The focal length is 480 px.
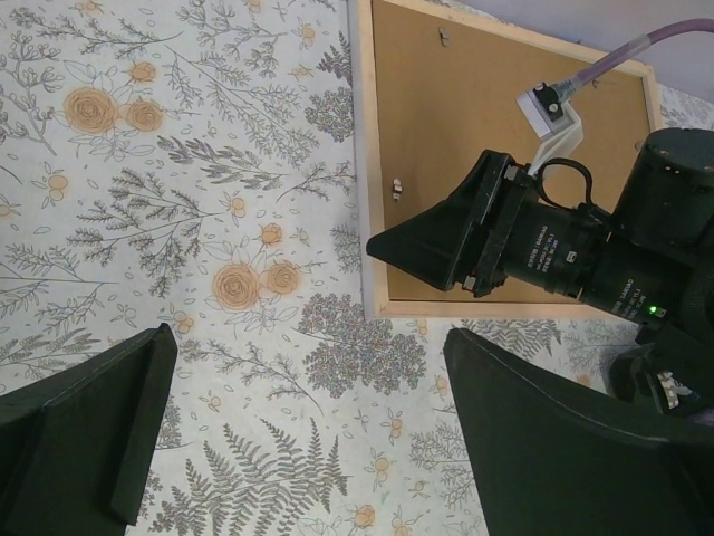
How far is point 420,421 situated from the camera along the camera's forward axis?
0.44 metres

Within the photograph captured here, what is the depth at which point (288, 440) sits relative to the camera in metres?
0.39

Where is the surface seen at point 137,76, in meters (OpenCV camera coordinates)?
(-0.183, -0.160, 0.385)

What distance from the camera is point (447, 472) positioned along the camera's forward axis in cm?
44.5

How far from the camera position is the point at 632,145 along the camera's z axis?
2.114 ft

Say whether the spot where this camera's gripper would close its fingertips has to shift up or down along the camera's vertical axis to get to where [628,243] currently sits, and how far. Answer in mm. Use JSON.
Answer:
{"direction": "up", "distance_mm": 35}

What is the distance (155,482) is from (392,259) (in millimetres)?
242

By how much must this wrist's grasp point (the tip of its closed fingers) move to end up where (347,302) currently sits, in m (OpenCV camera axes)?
(0.006, 0.010, 0.284)

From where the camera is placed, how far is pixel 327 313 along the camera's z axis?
1.381ft

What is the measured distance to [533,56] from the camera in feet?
1.92

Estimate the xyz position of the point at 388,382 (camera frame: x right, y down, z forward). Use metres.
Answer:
(0.028, 0.103, 0.435)

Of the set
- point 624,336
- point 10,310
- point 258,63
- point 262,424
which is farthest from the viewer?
point 624,336

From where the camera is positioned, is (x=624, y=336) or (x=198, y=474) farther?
(x=624, y=336)

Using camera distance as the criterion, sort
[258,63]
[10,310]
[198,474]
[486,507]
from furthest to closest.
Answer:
[258,63], [198,474], [10,310], [486,507]

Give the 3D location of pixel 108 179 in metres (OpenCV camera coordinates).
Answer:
(-0.195, -0.070, 0.360)

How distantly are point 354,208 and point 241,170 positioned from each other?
110mm

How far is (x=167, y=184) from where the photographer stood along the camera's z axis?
1.247 feet

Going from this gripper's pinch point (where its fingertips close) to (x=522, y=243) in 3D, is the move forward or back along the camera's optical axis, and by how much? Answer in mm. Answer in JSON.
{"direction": "forward", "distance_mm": 185}

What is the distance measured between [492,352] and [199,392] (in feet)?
0.98

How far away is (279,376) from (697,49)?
0.68 m

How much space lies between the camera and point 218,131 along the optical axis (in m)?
0.41

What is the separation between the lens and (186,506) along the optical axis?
0.34m

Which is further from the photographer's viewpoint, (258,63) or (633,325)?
(633,325)

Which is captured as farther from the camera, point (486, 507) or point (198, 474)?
point (198, 474)

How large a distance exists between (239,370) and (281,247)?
110 mm

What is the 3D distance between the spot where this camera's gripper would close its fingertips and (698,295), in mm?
239

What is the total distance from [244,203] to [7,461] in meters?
0.35
